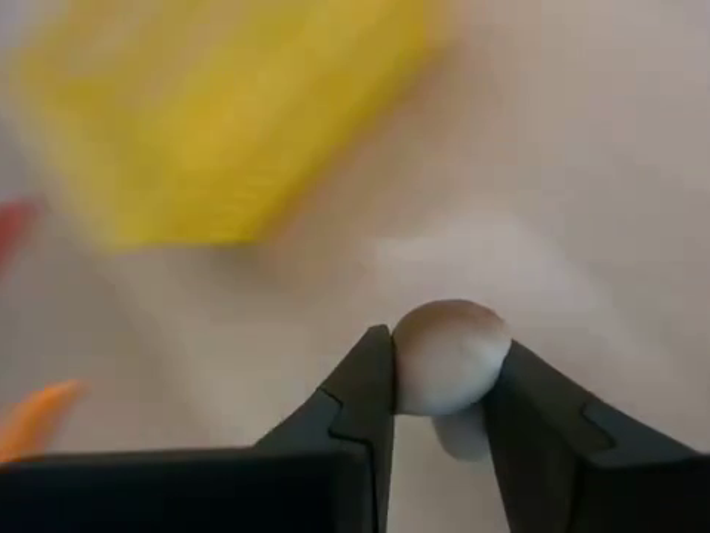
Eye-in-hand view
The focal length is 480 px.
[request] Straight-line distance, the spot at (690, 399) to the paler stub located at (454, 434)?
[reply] 8.6 centimeters.
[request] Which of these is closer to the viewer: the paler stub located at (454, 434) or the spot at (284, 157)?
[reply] The paler stub located at (454, 434).
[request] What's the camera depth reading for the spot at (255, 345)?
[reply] 19.6 centimeters.
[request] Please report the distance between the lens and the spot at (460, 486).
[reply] 15.6 centimeters.
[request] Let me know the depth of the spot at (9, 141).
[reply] 28.0 centimeters.
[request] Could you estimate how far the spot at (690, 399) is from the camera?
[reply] 13.5 centimeters.
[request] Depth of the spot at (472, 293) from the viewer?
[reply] 16.6 centimeters.
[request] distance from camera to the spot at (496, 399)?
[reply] 8.7 centimeters.
